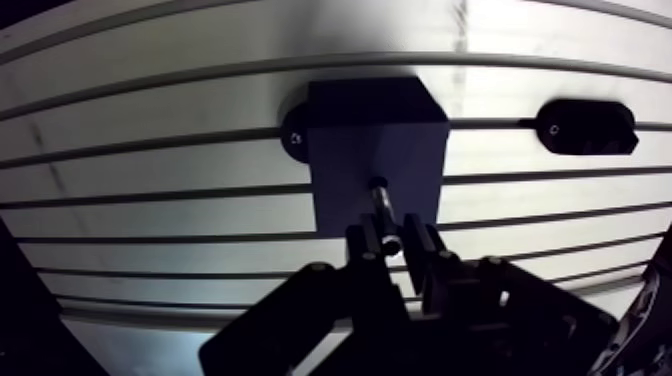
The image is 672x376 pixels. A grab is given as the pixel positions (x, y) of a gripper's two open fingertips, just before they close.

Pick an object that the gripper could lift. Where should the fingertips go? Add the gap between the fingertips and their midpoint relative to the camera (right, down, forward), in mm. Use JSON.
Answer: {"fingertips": [[562, 162], [571, 96]], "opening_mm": 60, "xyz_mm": [192, -48, 253]}

